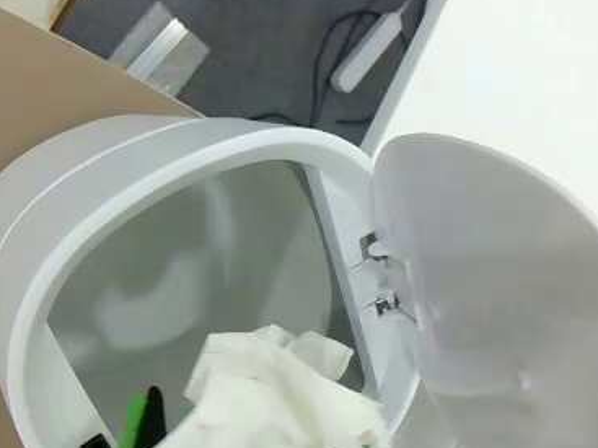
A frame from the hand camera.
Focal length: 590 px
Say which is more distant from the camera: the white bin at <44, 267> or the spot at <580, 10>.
The spot at <580, 10>.
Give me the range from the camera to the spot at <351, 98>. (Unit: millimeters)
1455 millimeters.
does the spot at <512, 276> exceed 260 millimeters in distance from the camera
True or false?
False.
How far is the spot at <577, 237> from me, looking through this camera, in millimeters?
98 millimeters.
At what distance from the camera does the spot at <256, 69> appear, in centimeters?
128.7 centimeters.
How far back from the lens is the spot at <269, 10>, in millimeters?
1279 millimeters.
